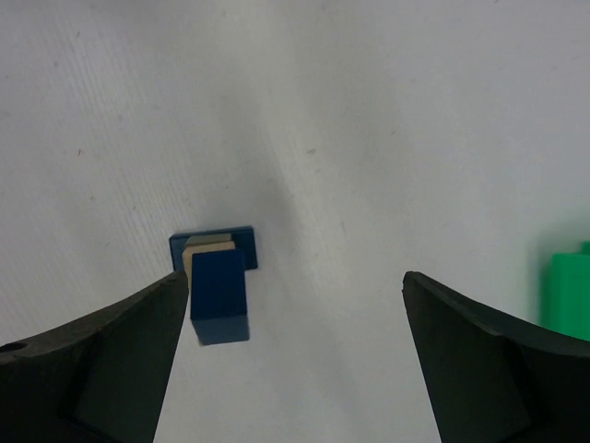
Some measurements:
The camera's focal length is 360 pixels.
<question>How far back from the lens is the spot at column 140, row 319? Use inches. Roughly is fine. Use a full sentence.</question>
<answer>Looking through the camera, the spot at column 140, row 319 is about 4 inches away.</answer>
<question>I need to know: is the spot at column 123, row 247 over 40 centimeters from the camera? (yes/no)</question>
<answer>no</answer>
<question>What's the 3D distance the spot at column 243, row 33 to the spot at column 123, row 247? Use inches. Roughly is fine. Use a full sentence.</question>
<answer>Measured in 3D, the distance from the spot at column 243, row 33 to the spot at column 123, row 247 is 7 inches.</answer>
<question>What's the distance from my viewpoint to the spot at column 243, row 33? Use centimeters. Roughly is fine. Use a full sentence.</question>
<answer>Measured from the camera, the spot at column 243, row 33 is 25 centimeters away.</answer>
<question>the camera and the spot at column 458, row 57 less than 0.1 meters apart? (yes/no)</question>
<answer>no</answer>
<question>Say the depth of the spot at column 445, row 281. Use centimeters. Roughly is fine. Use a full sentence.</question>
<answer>In camera coordinates, the spot at column 445, row 281 has a depth of 30 centimeters.</answer>
